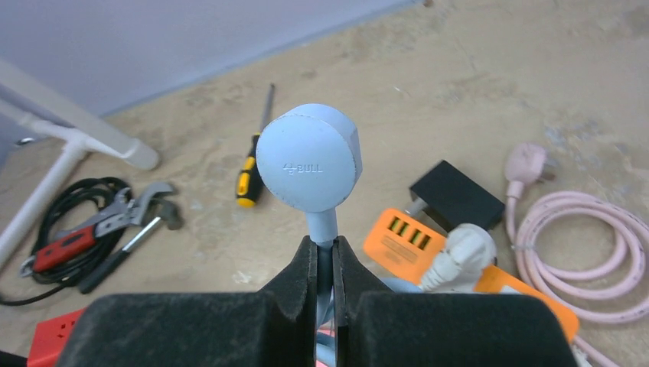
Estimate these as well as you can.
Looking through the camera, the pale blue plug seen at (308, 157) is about 4.0 in away.
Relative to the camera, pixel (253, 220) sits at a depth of 15.4 in.
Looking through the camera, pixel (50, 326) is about 10.1 in away.
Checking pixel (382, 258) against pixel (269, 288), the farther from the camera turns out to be pixel (382, 258).
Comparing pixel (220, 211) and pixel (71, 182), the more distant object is pixel (71, 182).
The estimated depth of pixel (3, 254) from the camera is 20.3 in.
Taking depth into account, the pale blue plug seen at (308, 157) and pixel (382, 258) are 8.1 in apart.
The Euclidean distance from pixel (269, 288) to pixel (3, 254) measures 26.0 in.
